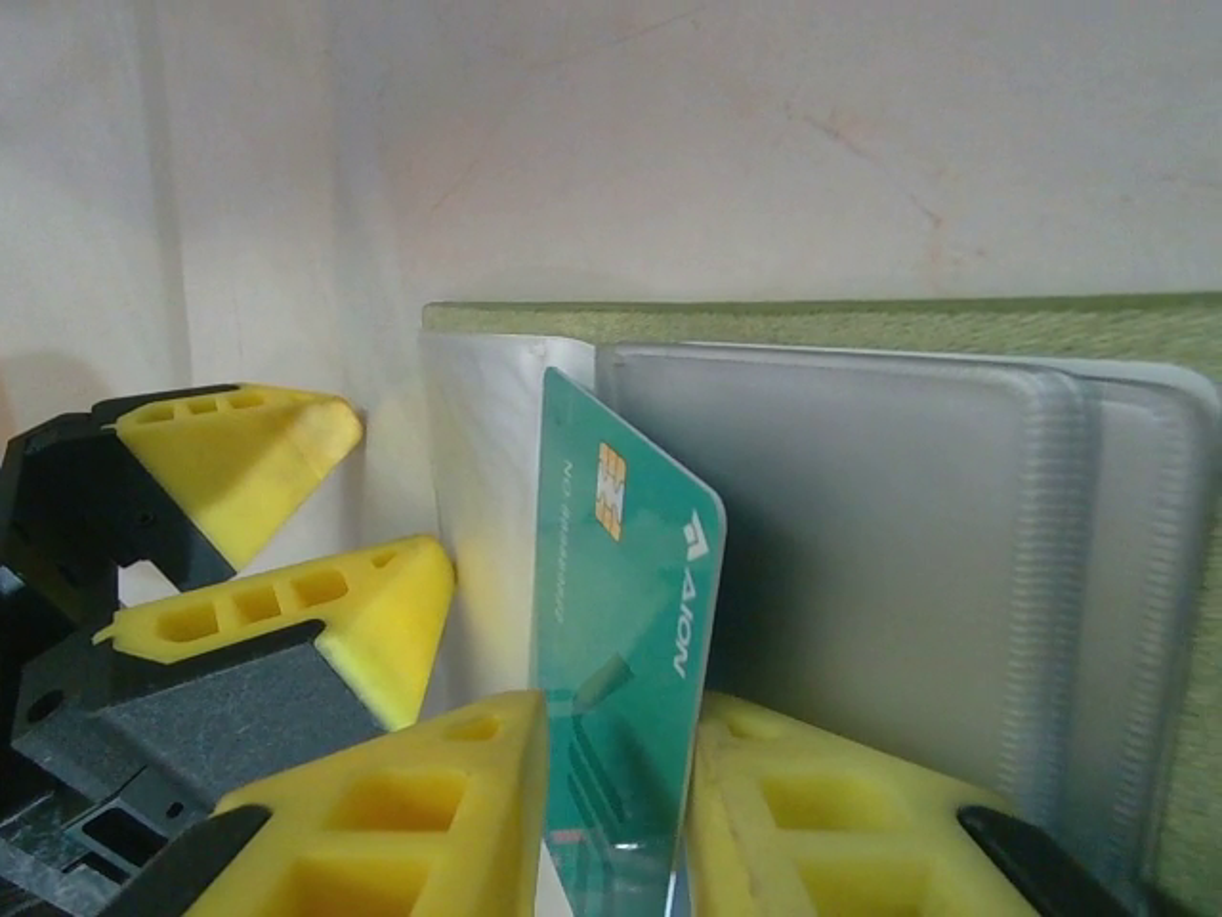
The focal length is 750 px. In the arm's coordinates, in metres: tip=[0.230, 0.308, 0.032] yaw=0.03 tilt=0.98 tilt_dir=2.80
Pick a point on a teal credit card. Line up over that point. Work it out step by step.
Teal credit card: pixel (621, 650)
Spot straight below the gripper: (618, 726)
Error right in the image ≈ -0.001 m
Error up in the image ≈ 0.009 m
Image right, in the arm's axes = (cos(yaw), sin(yaw)) = (cos(0.03), sin(0.03)) = (1.000, 0.030)
Image up, in the arm's axes = (-sin(yaw), cos(yaw)) = (-0.030, 1.000)
Move = error right × image right + error up × image up = -0.001 × (1.000, 0.030) + 0.009 × (-0.030, 1.000) = (-0.001, 0.009) m
Target = tip + move = (0.230, 0.308) + (-0.001, 0.009) = (0.229, 0.317) m
Distance to move = √((-0.001)² + 0.009²) = 0.009 m
Lined up before moving (within 0.02 m)? 0.009 < 0.02, so yes
